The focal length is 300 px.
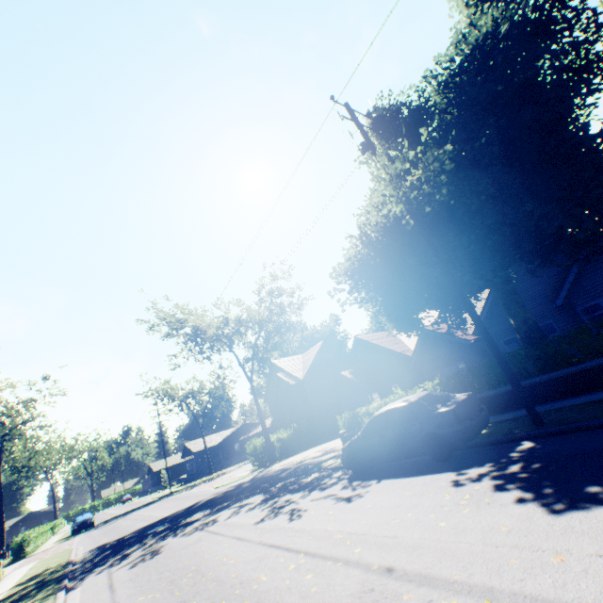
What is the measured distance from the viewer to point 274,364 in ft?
134

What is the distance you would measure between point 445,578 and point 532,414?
5645 mm

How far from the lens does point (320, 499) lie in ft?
27.7

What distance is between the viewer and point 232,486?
20.1 meters

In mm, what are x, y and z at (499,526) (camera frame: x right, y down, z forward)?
(2536, 2874, 3855)

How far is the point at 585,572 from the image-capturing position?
2.66 metres

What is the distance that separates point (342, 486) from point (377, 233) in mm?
10157

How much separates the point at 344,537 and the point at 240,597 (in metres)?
1.87

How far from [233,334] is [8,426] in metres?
34.6

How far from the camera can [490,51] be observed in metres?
9.19

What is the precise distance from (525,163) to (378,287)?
6.07 metres

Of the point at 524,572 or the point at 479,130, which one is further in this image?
the point at 479,130

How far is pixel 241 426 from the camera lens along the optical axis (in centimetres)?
6162

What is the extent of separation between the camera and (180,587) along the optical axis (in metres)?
5.87

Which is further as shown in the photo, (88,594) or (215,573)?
(88,594)

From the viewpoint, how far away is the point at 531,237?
403 inches

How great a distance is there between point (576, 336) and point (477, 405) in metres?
3.88

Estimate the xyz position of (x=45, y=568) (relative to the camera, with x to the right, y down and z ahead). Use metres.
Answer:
(-12.31, 12.85, 14.51)

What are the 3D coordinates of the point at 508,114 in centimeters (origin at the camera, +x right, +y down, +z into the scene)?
(622, -562, 906)

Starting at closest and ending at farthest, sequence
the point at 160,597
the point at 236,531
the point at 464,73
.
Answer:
the point at 160,597 → the point at 236,531 → the point at 464,73

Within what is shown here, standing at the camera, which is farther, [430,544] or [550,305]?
[550,305]

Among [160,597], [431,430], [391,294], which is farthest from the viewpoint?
[391,294]

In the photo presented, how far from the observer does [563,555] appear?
2.95m
